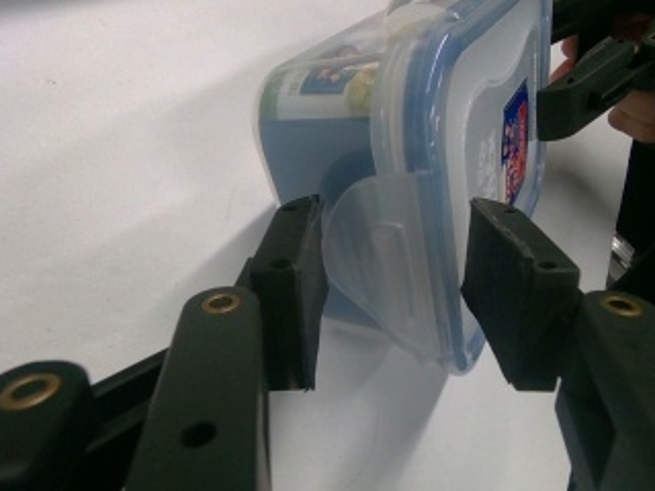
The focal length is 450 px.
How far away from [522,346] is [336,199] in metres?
0.058

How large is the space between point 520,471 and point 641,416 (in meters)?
0.124

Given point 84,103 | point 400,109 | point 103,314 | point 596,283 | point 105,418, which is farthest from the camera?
point 596,283

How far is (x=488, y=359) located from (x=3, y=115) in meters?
0.179

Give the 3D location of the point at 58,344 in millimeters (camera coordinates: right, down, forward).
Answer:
(-64, 24, 112)

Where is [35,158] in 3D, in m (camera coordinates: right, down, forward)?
(-0.082, -0.024, 0.132)

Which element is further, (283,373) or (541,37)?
(541,37)

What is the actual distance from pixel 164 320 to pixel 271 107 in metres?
0.064

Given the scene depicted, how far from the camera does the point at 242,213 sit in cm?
15.3

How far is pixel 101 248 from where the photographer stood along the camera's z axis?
128mm

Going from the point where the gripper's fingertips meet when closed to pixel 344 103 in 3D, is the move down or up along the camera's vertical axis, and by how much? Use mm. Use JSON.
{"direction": "up", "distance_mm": 34}

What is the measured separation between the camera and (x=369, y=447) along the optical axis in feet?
0.434

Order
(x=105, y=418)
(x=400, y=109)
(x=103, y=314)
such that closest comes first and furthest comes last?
(x=105, y=418) < (x=400, y=109) < (x=103, y=314)

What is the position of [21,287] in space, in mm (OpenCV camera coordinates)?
(-75, 10, 115)

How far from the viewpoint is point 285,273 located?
7.9cm

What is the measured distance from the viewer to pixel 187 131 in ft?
0.523

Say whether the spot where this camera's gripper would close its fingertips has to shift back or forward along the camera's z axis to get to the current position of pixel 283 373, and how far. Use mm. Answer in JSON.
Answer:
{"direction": "back", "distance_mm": 26}

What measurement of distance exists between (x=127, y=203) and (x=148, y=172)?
1.3 cm

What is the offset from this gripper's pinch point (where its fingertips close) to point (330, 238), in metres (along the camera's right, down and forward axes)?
(-0.019, -0.004, 0.013)

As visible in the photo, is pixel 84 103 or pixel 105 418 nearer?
pixel 105 418

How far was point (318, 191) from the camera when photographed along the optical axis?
118mm

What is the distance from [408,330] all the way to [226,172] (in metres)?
0.084

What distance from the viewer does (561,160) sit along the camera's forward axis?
0.931 ft

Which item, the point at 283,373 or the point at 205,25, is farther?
the point at 205,25

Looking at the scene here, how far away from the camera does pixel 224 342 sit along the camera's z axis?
0.216ft

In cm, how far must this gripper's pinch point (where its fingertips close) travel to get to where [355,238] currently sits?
1.4

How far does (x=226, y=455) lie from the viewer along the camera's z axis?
0.158 feet
